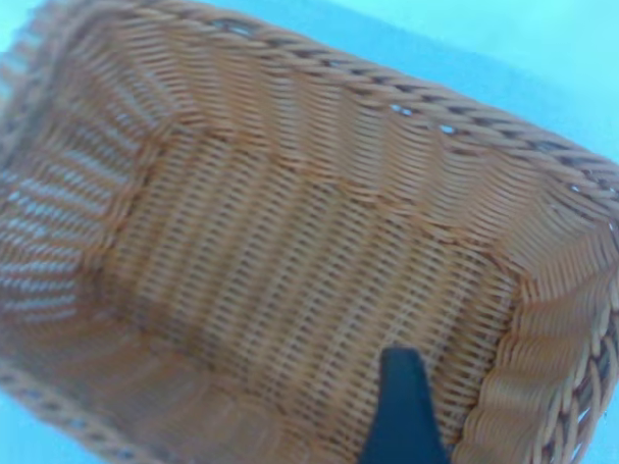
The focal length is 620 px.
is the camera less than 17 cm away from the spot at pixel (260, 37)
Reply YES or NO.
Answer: NO.
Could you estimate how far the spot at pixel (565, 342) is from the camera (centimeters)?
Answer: The camera is 24.4 cm from the spot at pixel (565, 342).
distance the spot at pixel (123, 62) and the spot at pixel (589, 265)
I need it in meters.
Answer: 0.244 m or so.
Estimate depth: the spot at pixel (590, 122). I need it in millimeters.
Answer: Somewhere near 340 mm.
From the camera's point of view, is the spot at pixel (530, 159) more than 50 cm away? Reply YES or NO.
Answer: NO.
